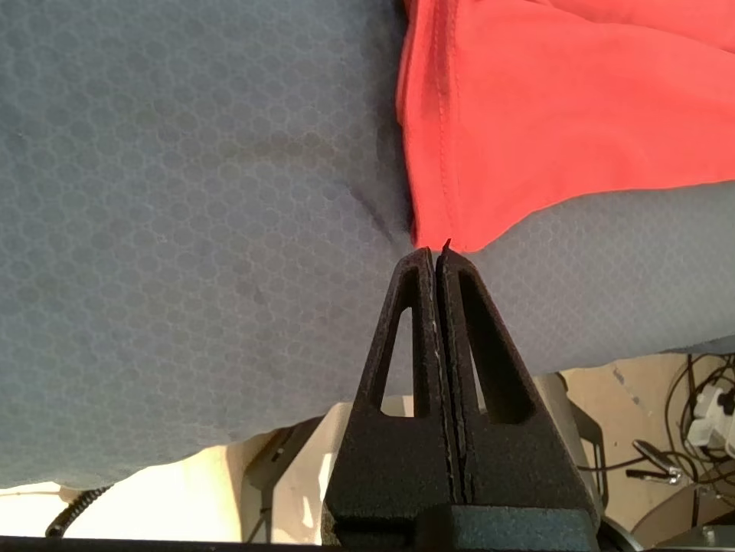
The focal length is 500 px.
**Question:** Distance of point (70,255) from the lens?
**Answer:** roughly 172 millimeters

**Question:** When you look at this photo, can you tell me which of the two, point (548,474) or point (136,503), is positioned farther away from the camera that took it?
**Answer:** point (136,503)

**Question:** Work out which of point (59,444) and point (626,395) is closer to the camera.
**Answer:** point (59,444)

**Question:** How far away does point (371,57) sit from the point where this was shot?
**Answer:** roughly 202 millimeters

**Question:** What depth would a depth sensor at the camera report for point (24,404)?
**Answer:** roughly 186 millimeters

